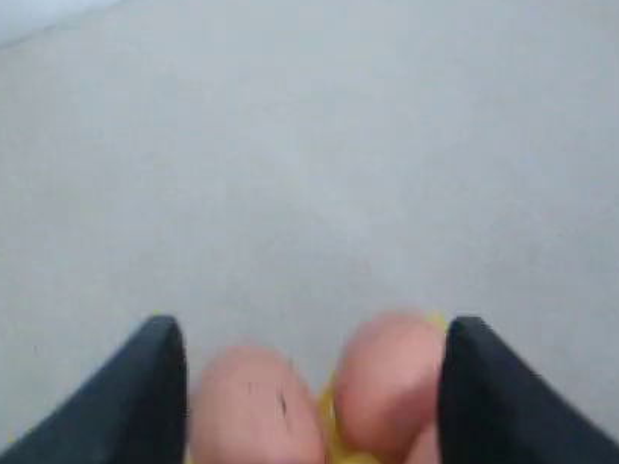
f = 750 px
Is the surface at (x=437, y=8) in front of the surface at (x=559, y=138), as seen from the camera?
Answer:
No
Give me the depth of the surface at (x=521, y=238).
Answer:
Approximately 36.9 cm
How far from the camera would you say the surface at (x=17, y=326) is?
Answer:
Approximately 40.1 cm
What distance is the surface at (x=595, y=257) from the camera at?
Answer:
Approximately 35.1 cm
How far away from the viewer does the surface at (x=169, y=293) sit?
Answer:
Approximately 39.5 cm
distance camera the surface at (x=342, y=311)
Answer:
Approximately 35.9 cm
